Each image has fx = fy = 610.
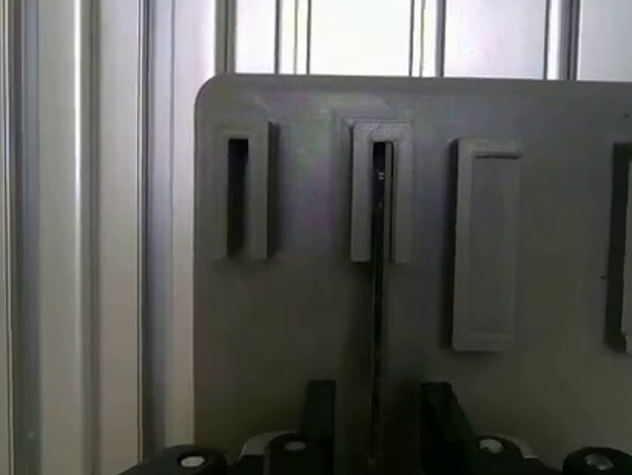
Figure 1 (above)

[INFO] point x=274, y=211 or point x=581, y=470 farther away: point x=274, y=211
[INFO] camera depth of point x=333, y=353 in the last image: 7.0 in
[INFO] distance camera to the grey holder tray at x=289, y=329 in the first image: 7.0 in
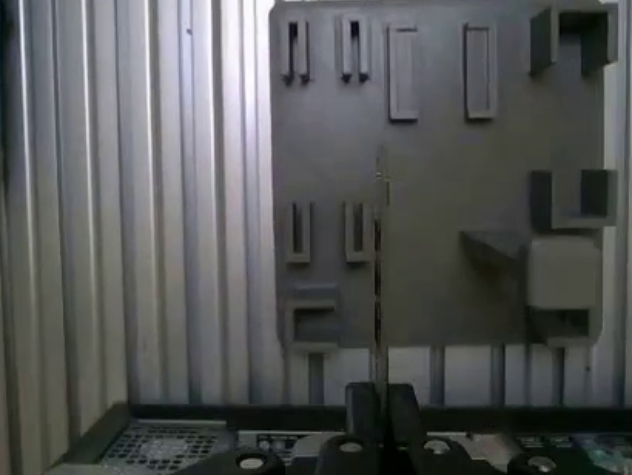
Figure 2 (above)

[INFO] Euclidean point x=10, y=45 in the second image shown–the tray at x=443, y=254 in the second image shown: 12.0 in
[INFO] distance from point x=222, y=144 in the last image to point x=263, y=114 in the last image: 1.2 in
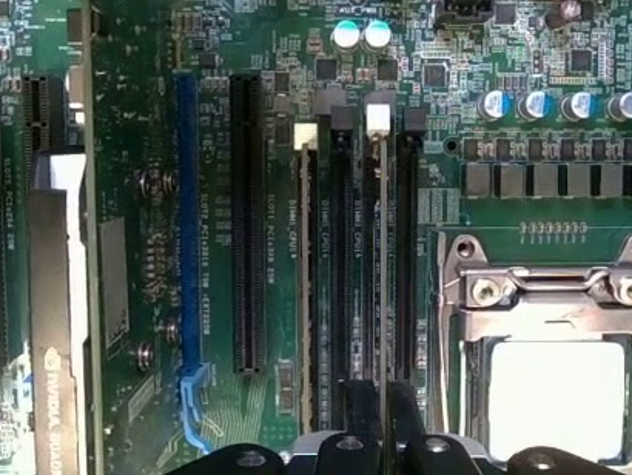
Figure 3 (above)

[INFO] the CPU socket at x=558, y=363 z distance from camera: 7.4 in
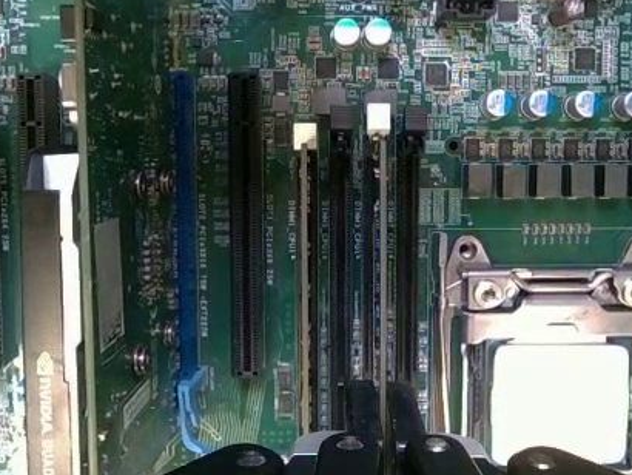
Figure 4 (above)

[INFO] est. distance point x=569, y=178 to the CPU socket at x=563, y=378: 2.4 in
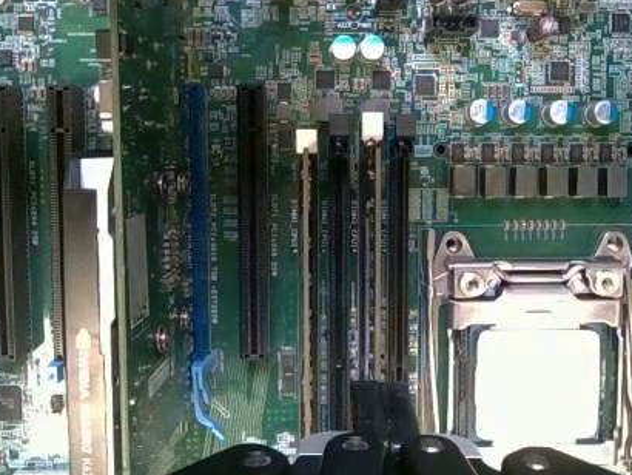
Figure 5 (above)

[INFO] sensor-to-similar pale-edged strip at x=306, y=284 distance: 7.8 in
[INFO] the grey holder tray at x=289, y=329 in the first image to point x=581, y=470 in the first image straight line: 3.7 in
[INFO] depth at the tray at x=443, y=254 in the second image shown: 15.0 in
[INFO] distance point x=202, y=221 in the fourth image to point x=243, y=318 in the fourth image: 1.3 in
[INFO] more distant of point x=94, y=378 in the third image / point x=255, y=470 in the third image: point x=94, y=378 in the third image
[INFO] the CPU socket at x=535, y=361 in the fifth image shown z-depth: 8.0 in
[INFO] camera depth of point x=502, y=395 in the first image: 6.9 in
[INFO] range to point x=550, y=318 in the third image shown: 7.4 in
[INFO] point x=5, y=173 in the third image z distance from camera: 7.4 in
